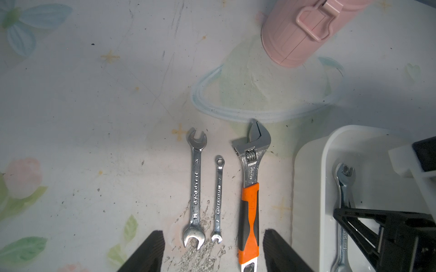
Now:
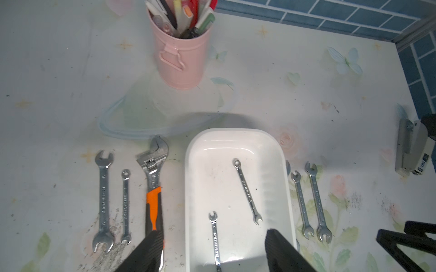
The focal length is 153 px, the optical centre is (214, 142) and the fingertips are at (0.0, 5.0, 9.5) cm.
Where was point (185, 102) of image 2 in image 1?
[287, 83]
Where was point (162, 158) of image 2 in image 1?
[263, 150]
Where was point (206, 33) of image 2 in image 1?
out of view
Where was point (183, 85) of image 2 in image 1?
[291, 61]
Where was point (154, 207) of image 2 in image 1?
[252, 206]
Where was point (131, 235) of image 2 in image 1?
[221, 233]
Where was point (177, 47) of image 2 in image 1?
[342, 3]
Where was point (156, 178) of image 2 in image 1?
[255, 172]
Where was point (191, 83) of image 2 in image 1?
[300, 60]
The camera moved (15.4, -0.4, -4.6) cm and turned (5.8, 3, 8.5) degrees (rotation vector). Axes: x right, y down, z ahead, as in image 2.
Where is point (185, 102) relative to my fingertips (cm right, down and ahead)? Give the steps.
In image 1: (287, 83)
Lens distortion: small
Corrected for the turn = (287, 83) rotated by (-5.8, -3, -8.5) degrees = (267, 92)
Shift in x = 267 - 185 = 82 px
Pixels from centre = 267 - 214 = 53 px
Depth = (focal length × move right - pixels from centre × move ahead) / shift = (153 × 15.4 - 53 × (-4.6)) / 82 = (2356.2 - (-243.8)) / 82 = 2600 / 82 = 31.7 cm
Right of the camera ≈ -6.0 cm
Down from the camera ≈ -7.8 cm
From the fingertips = (right, down, depth) - fingertips = (-6.0, -7.8, 31.7) - (0.0, 5.0, 9.5) = (-6.0, -12.8, 22.2) cm
Is that point where the fingertips would close? no
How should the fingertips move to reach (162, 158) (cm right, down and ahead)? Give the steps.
In image 1: (263, 150)
Lens distortion: small
Corrected for the turn = (263, 150) rotated by (-5.8, -3, -8.5) degrees = (256, 159)
Shift in x = 256 - 162 = 94 px
Pixels from centre = 256 - 214 = 42 px
Depth = (focal length × move right - pixels from centre × move ahead) / shift = (153 × 15.4 - 42 × (-4.6)) / 94 = (2356.2 - (-193.2)) / 94 = 2549.4 / 94 = 27.1 cm
Right of the camera = (x - centre x) × depth / focal length = (162 - 214) × 27.1 / 153 = -9.2 cm
Down from the camera = (y - centre y) × depth / focal length = (158 - 142) × 27.1 / 153 = 2.8 cm
From the fingertips = (right, down, depth) - fingertips = (-9.2, 2.8, 27.1) - (0.0, 5.0, 9.5) = (-9.2, -2.2, 17.6) cm
Is that point where the fingertips would close? no
